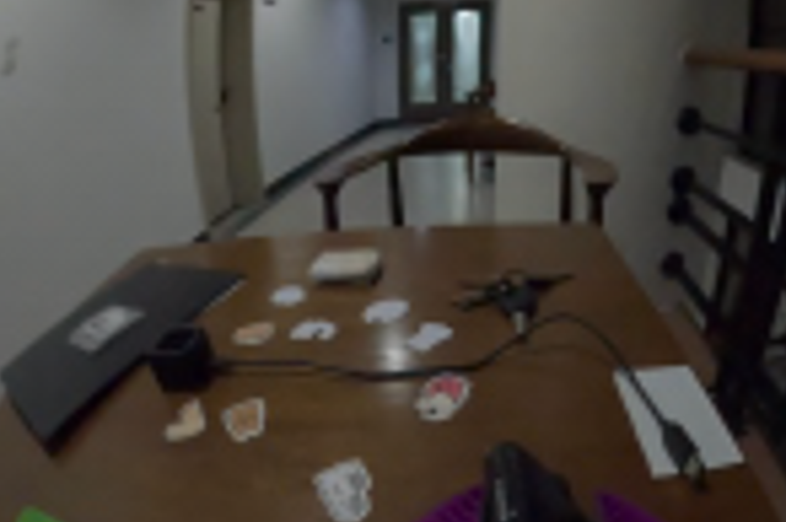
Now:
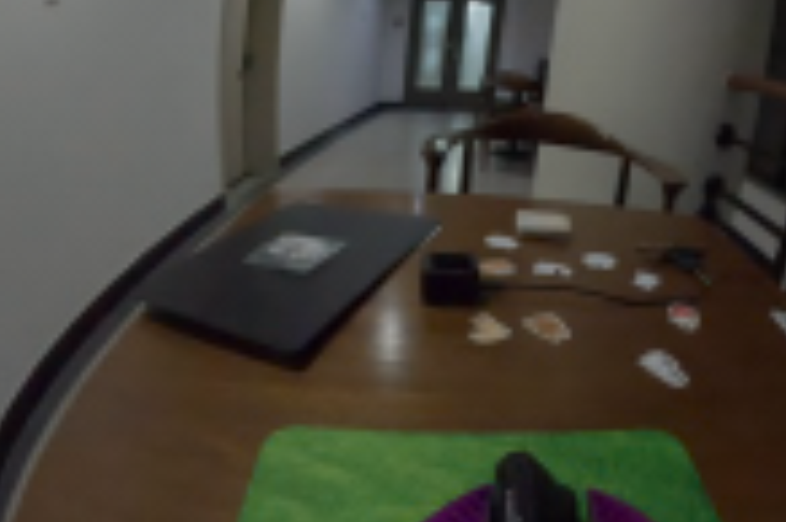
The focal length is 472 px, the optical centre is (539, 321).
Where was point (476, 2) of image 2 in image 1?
[463, 12]
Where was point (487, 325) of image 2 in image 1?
[189, 416]
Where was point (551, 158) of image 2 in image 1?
[505, 166]
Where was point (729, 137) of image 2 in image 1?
[695, 122]
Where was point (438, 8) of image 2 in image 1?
[425, 21]
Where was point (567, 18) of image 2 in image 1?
[507, 15]
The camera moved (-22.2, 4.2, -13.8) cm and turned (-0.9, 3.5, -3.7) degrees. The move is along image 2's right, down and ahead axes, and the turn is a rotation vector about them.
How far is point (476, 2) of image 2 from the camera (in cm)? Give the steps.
Match in image 1: (463, 12)
Lens distortion: too large to triangulate
Depth by eye ≈ 526.7 cm
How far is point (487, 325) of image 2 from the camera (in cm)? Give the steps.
Match in image 1: (189, 416)
Lens distortion: too large to triangulate
Depth by eye ≈ 37.8 cm
